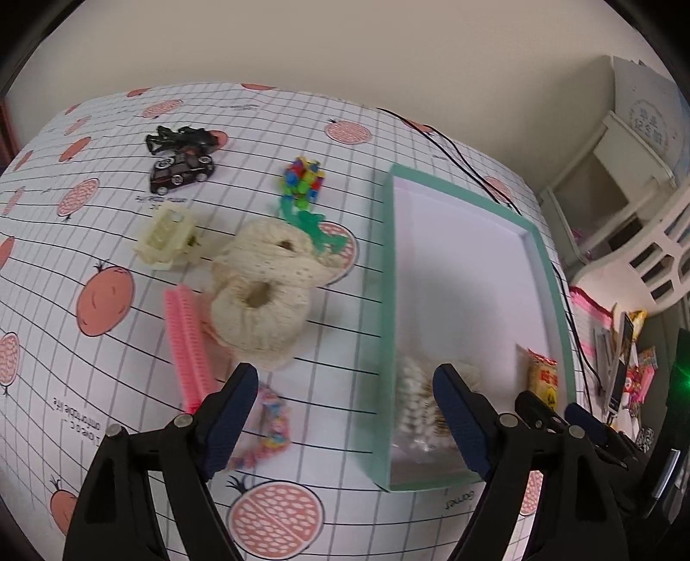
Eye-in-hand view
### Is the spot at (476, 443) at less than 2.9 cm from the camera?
no

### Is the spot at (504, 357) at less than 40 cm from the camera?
yes

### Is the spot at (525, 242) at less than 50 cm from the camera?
yes

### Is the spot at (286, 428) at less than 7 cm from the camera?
no

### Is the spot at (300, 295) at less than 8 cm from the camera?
no

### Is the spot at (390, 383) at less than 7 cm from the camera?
no

